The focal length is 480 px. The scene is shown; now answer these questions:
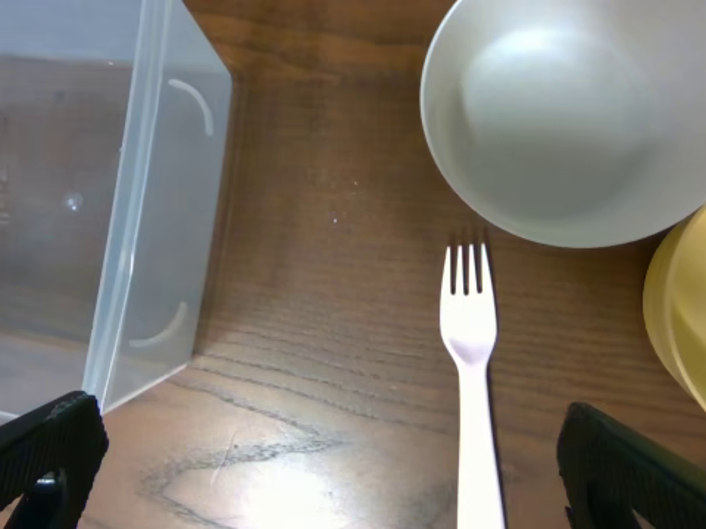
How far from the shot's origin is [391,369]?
235 mm

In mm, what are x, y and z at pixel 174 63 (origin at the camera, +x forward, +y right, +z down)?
(174, -67, -75)

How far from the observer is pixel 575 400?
0.226 meters

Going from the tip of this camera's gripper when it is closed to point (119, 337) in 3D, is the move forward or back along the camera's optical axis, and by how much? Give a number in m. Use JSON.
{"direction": "forward", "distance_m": 0.052}

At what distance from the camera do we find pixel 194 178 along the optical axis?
23.6 cm

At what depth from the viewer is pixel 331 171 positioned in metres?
0.242

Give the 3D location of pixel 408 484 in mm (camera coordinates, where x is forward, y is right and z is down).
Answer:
(233, 26, 106)

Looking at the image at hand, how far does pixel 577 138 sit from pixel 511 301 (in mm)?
82

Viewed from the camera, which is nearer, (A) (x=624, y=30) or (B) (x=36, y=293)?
(A) (x=624, y=30)

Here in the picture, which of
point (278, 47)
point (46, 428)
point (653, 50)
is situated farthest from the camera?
point (278, 47)

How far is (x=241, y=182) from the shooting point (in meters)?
0.247

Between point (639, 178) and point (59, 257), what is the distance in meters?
0.293

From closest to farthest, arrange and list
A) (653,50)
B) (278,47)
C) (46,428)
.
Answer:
(46,428), (653,50), (278,47)

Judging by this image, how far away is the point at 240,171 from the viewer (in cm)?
24.7

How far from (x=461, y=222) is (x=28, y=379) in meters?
0.250

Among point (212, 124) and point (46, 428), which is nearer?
point (46, 428)

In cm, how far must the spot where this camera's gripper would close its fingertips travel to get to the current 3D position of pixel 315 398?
14.9

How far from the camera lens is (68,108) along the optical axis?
0.844 ft

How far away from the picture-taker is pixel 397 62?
0.787 ft

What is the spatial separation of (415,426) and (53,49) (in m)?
0.286

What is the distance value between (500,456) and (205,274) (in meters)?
0.171

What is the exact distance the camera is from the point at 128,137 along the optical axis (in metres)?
0.148

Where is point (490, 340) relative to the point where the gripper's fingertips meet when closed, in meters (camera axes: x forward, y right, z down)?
(0.133, 0.070, 0.001)

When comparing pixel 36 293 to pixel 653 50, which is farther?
pixel 36 293

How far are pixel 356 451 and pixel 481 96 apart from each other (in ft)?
0.602

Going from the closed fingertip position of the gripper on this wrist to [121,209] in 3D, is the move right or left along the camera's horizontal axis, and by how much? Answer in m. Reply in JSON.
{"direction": "left", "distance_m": 0.069}

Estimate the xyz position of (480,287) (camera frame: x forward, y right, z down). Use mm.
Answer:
(231, 60, 11)
